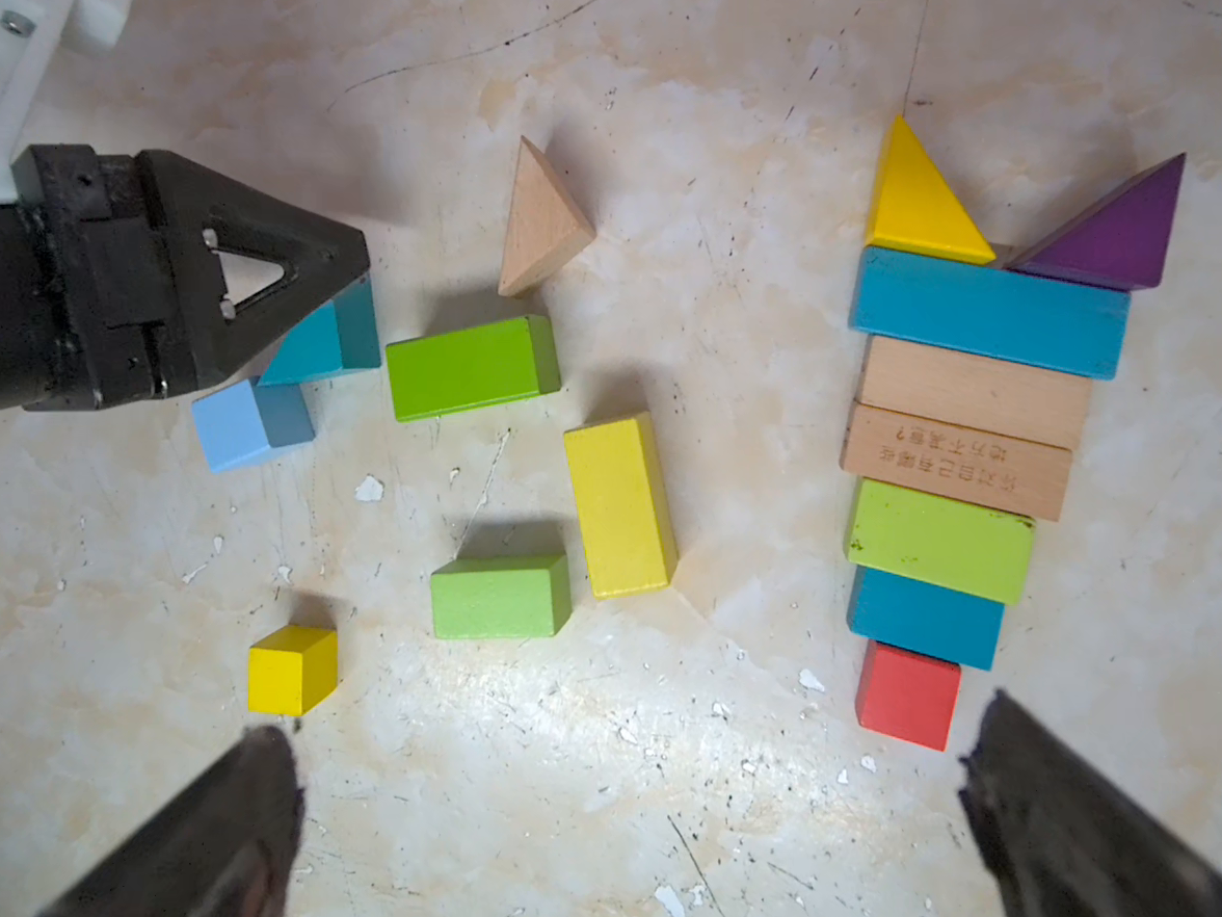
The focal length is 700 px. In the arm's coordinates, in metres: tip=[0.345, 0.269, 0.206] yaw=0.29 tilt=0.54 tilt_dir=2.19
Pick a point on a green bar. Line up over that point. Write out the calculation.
Green bar: at (937, 536)
Where the gripper would land: (728, 523)
Error right in the image ≈ 0.077 m
Error up in the image ≈ 0.001 m
Image right, in the arm's axes = (cos(yaw), sin(yaw)) = (cos(0.29), sin(0.29)) = (0.958, 0.286)
Image up, in the arm's axes = (-sin(yaw), cos(yaw)) = (-0.286, 0.958)
Move = error right × image right + error up × image up = 0.077 × (0.958, 0.286) + 0.001 × (-0.286, 0.958) = (0.073, 0.023) m
Goal = tip + move = (0.345, 0.269) + (0.073, 0.023) = (0.418, 0.292) m
Distance to move = √(0.073² + 0.023²) = 0.077 m
Lined up before moving (within 0.02 m)? 0.077 ≥ 0.02, so no
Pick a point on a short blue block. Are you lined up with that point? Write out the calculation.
Short blue block: at (927, 620)
Where the gripper would land: (728, 523)
Error right in the image ≈ 0.073 m
Error up in the image ≈ -0.028 m
Image right, in the arm's axes = (cos(yaw), sin(yaw)) = (cos(0.29), sin(0.29)) = (0.958, 0.286)
Image up, in the arm's axes = (-sin(yaw), cos(yaw)) = (-0.286, 0.958)
Move = error right × image right + error up × image up = 0.073 × (0.958, 0.286) + (-0.028) × (-0.286, 0.958) = (0.078, -0.006) m
Goal = tip + move = (0.345, 0.269) + (0.078, -0.006) = (0.423, 0.263) m
Distance to move = √(0.078² + (-0.006)²) = 0.078 m
Lined up (within 0.02 m)? 0.078 ≥ 0.02, so no
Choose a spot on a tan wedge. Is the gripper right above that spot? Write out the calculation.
Tan wedge: at (542, 219)
Where the gripper would land: (728, 523)
Error right in the image ≈ -0.069 m
Error up in the image ≈ 0.109 m
Image right, in the arm's axes = (cos(yaw), sin(yaw)) = (cos(0.29), sin(0.29)) = (0.958, 0.286)
Image up, in the arm's axes = (-sin(yaw), cos(yaw)) = (-0.286, 0.958)
Move = error right × image right + error up × image up = -0.069 × (0.958, 0.286) + 0.109 × (-0.286, 0.958) = (-0.097, 0.085) m
Goal = tip + move = (0.345, 0.269) + (-0.097, 0.085) = (0.248, 0.354) m
Distance to move = √((-0.097)² + 0.085²) = 0.129 m
Lined up (within 0.02 m)? 0.129 ≥ 0.02, so no
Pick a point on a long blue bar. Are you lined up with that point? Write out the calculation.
Long blue bar: at (989, 313)
Where the gripper would land: (728, 523)
Error right in the image ≈ 0.094 m
Error up in the image ≈ 0.076 m
Image right, in the arm's axes = (cos(yaw), sin(yaw)) = (cos(0.29), sin(0.29)) = (0.958, 0.286)
Image up, in the arm's axes = (-sin(yaw), cos(yaw)) = (-0.286, 0.958)
Move = error right × image right + error up × image up = 0.094 × (0.958, 0.286) + 0.076 × (-0.286, 0.958) = (0.068, 0.100) m
Goal = tip + move = (0.345, 0.269) + (0.068, 0.100) = (0.413, 0.369) m
Distance to move = √(0.068² + 0.100²) = 0.121 m
Lined up (within 0.02 m)? 0.121 ≥ 0.02, so no
